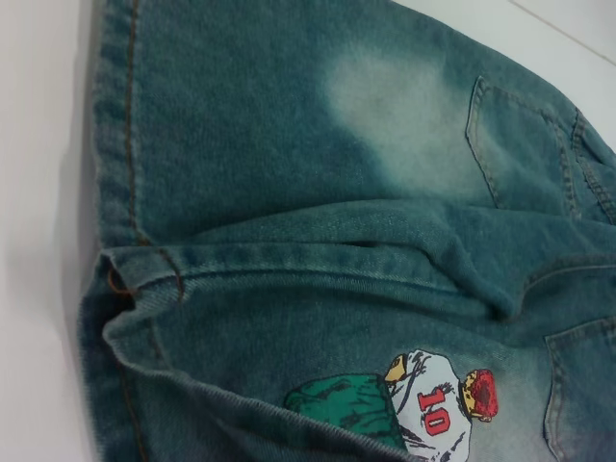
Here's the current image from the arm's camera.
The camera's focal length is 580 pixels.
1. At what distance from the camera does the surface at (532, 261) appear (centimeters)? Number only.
33
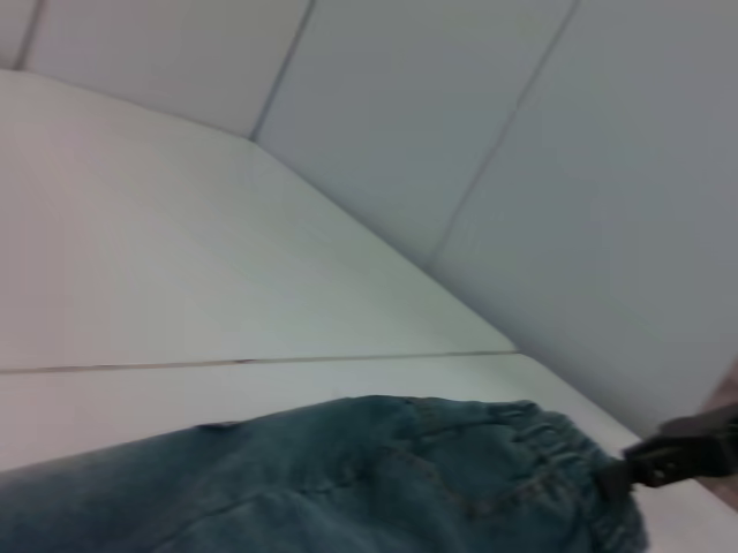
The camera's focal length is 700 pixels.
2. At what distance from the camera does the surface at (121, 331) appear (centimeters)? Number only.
43
